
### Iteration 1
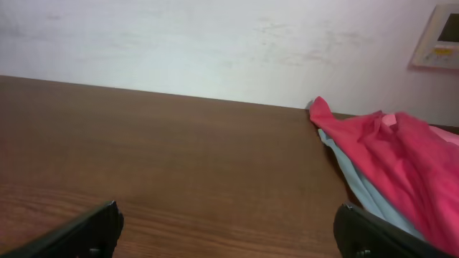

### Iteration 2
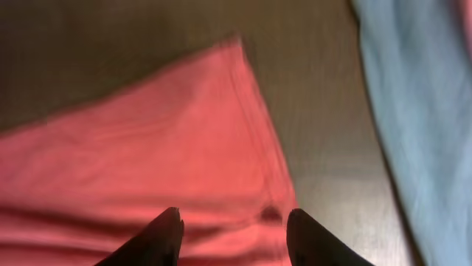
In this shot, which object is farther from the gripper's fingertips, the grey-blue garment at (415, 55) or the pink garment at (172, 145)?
the grey-blue garment
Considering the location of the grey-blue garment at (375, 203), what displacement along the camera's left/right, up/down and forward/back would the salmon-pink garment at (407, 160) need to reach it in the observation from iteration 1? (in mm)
64 mm to the left, then 56 mm down, then 24 mm back
